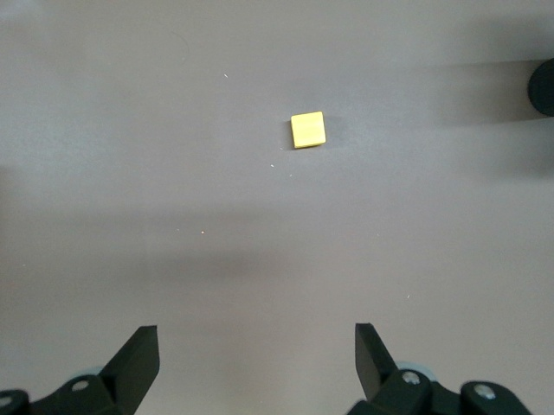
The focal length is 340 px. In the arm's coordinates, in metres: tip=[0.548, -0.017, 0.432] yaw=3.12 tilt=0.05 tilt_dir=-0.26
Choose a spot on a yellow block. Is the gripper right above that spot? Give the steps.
Yellow block: pixel (308, 130)
Where the gripper would land: (281, 216)
Error right in the image: about 0.046 m
Error up in the image: about 0.145 m
Image right, in the arm's axes = (cos(yaw), sin(yaw)) = (cos(3.12), sin(3.12)) = (-1.000, 0.022)
Image up, in the arm's axes = (-sin(yaw), cos(yaw)) = (-0.022, -1.000)
Move = error right * image right + error up * image up = 0.046 * (-1.000, 0.022) + 0.145 * (-0.022, -1.000) = (-0.049, -0.144) m
Goal = tip + move = (0.548, -0.017) + (-0.049, -0.144) = (0.499, -0.161) m
Length of the move = sqrt((-0.049)^2 + (-0.144)^2) = 0.152 m
Lined up (within 0.02 m)? 0.152 >= 0.02, so no
